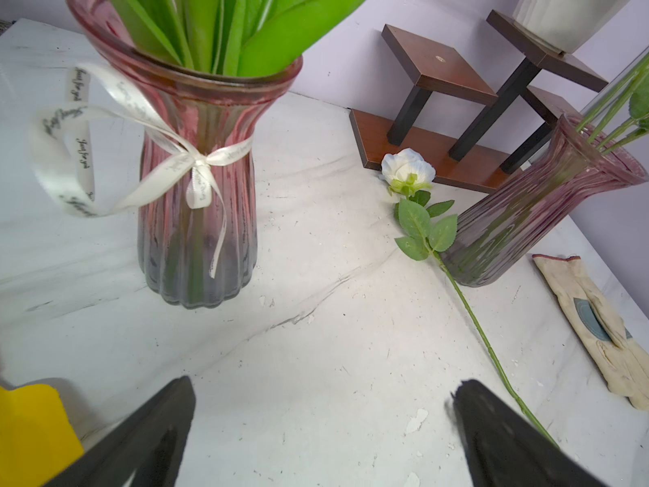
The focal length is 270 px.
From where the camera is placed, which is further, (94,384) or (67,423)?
(94,384)

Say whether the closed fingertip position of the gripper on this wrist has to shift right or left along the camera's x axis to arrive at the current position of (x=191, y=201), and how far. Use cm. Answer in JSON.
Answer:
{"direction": "left", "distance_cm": 7.6}

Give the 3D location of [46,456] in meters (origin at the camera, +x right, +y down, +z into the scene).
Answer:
(-0.178, 0.127, 0.178)

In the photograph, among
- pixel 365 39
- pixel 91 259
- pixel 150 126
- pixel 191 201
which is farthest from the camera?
pixel 365 39

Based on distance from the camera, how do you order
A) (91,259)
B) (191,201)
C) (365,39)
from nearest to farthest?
(191,201) < (91,259) < (365,39)

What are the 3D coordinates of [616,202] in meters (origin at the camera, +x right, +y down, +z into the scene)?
(0.663, -0.087, 0.607)

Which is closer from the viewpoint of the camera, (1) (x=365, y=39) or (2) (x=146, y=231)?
(2) (x=146, y=231)

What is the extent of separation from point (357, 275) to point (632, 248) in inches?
26.02

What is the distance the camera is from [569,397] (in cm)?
36.0

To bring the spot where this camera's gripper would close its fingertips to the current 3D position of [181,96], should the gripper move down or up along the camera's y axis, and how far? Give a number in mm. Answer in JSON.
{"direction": "up", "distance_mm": 106}

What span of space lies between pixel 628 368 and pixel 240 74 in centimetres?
63.2

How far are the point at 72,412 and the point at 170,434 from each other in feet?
0.64

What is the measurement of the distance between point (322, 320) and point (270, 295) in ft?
0.20

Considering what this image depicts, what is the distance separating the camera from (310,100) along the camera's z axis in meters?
0.55

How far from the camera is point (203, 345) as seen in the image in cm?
25.3

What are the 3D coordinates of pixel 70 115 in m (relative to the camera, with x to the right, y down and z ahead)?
(-0.094, -0.045, 0.102)

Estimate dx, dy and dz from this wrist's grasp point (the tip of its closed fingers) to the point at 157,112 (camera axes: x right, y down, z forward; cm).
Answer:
(-7.7, -10.5, 2.9)

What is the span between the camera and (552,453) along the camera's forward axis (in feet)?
0.21

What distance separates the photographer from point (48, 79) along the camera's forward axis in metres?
0.36

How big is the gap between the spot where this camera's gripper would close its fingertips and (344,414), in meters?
0.19

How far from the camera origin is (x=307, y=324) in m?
0.29

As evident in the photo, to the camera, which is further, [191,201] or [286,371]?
[286,371]

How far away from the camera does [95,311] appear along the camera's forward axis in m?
0.24

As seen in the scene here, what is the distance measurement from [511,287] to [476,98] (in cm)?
28.7

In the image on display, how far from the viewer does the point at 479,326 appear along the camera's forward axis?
35.5 centimetres

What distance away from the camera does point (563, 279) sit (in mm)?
488

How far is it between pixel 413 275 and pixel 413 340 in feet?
0.29
